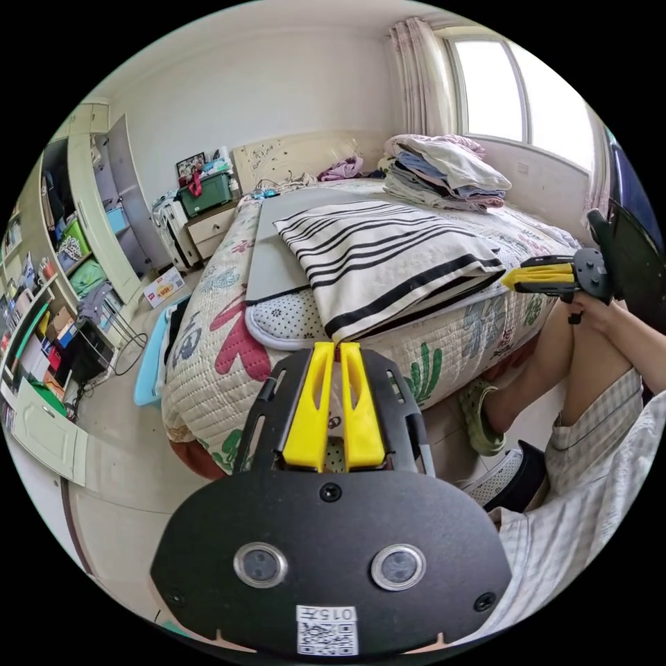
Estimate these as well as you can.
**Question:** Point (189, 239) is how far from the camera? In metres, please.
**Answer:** 1.775 m

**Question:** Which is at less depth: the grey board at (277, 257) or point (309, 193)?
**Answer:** the grey board at (277, 257)

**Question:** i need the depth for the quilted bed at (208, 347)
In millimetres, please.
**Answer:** 268 mm

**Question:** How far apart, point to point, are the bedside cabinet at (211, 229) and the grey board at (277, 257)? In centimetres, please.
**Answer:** 211.6 cm

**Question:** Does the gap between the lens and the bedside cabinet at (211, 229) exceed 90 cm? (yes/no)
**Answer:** yes

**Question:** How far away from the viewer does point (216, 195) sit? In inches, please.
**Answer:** 66.9 in

